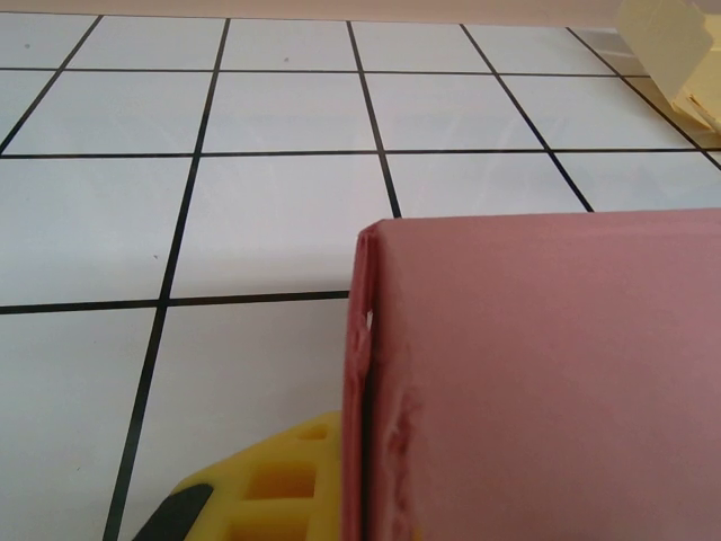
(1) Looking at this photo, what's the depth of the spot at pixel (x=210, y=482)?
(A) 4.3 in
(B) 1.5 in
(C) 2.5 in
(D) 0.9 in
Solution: C
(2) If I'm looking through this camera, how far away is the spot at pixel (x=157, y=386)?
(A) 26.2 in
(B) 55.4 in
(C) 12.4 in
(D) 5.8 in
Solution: D
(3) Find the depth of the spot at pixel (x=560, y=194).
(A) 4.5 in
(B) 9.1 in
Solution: B
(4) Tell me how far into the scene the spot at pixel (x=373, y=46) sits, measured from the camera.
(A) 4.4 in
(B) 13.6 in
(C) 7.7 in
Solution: B
